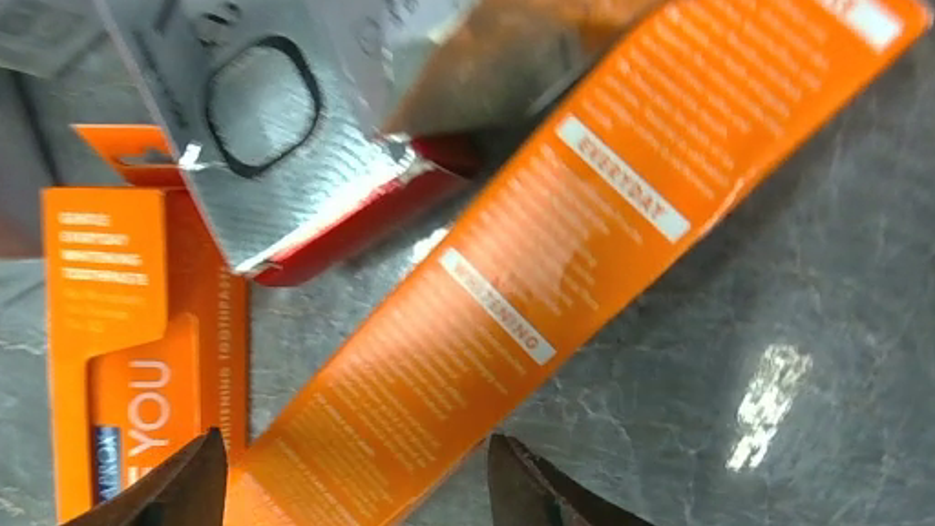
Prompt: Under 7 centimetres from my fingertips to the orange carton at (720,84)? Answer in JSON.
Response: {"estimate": false}

